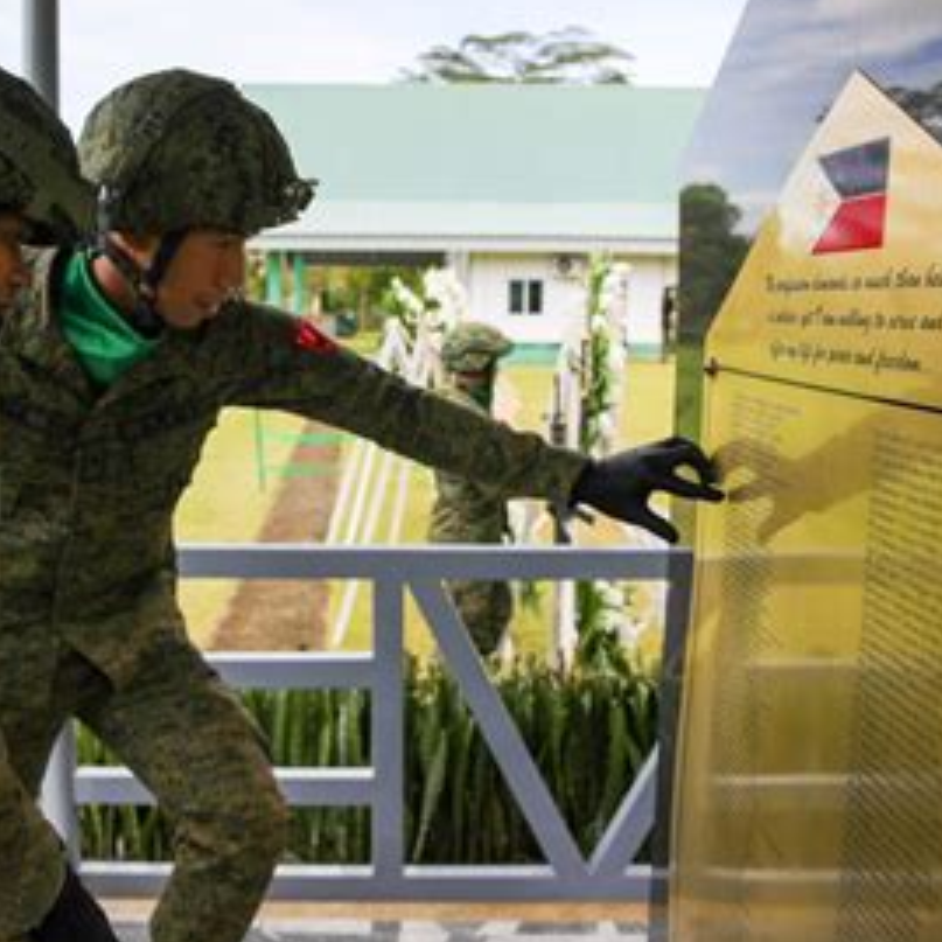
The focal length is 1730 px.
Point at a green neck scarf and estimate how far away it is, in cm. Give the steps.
Location: (96, 327)
Edges: (71, 264), (120, 372)
Apparent span = sqrt((120 - 71)^2 + (372 - 264)^2) = 119 px
Real span ≈ 14.5 cm
Distance = focal length * real span / apparent span = 1730 * 14.5 / 119 = 210.8 cm
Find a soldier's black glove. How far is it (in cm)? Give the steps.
Location: (642, 481)
Edges: (572, 495), (712, 471)
Apparent span = sqrt((712 - 572)^2 + (495 - 471)^2) = 142 px
Real span ≈ 16.9 cm
Distance = focal length * real span / apparent span = 1730 * 16.9 / 142 = 205.9 cm
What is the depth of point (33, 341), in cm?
210.2
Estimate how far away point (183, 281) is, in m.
2.065
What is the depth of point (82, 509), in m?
2.155
